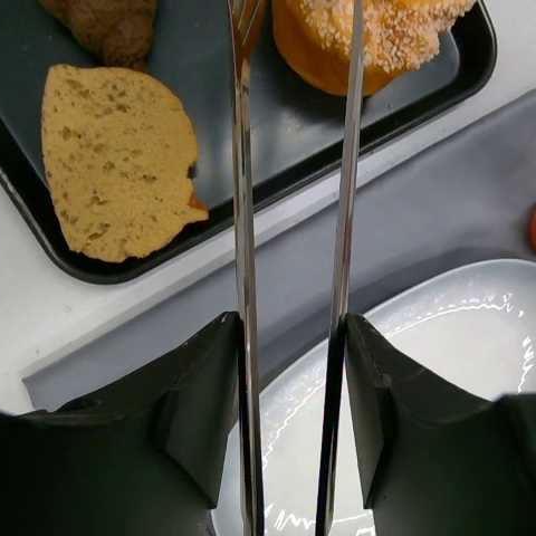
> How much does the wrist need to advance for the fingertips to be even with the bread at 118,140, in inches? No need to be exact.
approximately 5 inches
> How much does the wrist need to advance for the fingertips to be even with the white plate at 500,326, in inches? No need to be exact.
approximately 4 inches
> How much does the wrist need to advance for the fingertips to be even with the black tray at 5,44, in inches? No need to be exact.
approximately 8 inches
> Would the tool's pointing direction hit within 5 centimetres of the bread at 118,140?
no
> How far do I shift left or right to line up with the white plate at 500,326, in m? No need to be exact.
right: 0.16 metres
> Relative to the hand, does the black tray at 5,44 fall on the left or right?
left
